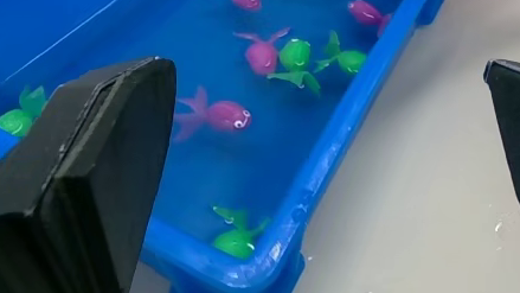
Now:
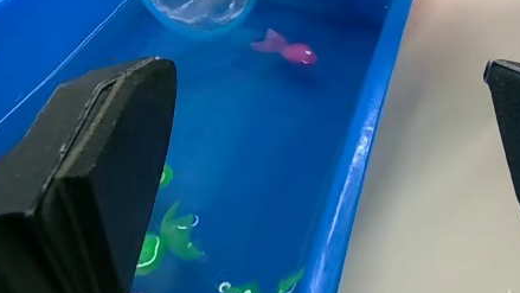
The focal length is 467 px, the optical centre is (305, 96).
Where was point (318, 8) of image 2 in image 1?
out of view
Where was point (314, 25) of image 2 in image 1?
out of view
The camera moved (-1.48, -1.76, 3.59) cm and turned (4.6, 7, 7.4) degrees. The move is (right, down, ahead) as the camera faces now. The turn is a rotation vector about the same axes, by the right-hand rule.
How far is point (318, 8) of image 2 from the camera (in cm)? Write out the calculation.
In image 1: out of view, so can't triangulate
Depth ≈ 32.9 cm
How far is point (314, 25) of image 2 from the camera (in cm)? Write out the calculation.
In image 1: out of view, so can't triangulate
Depth ≈ 32.9 cm
